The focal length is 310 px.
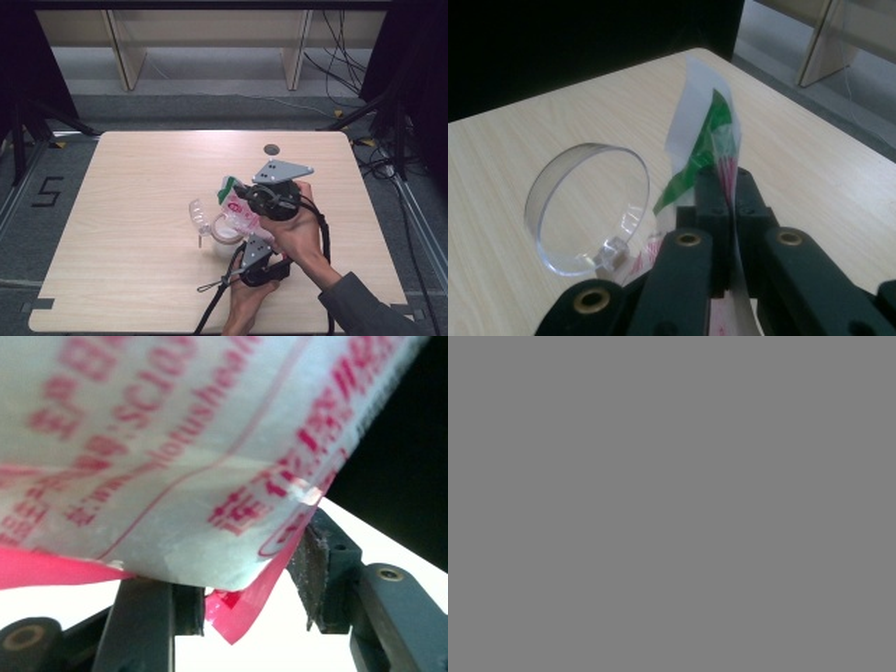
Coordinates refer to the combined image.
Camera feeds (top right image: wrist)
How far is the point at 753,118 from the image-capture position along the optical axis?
481 mm

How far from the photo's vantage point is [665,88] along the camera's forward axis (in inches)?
20.71

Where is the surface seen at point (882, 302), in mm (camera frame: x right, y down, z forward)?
(38, 24, 52)

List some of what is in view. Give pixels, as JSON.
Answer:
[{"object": "bag", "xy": [703, 119]}]

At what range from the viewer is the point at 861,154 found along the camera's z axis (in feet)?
1.423

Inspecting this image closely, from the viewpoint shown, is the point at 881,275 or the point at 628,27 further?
the point at 628,27

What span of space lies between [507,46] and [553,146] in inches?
17.92

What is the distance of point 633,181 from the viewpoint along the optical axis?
199 mm

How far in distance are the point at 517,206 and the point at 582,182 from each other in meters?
0.074

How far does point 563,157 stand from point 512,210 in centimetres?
22.9

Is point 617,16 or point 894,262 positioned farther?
point 617,16

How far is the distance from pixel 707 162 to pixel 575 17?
0.822 m

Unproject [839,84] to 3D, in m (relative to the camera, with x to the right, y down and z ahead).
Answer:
(1.013, -0.504, 1.774)

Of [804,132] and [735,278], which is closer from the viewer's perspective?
[735,278]

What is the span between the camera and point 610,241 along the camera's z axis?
0.674ft

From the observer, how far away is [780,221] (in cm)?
35.0

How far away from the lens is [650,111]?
1.581 feet

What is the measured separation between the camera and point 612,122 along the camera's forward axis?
0.459 m
